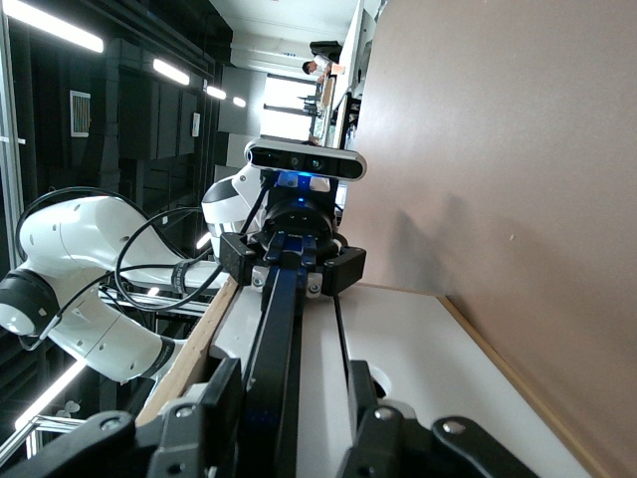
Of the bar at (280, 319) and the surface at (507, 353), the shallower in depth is the bar at (280, 319).
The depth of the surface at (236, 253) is 12.0 in.
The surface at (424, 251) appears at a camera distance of 18.2 in.
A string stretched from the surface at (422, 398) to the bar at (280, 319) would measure 3.3 in.
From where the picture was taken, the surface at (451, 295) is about 14.5 in away.
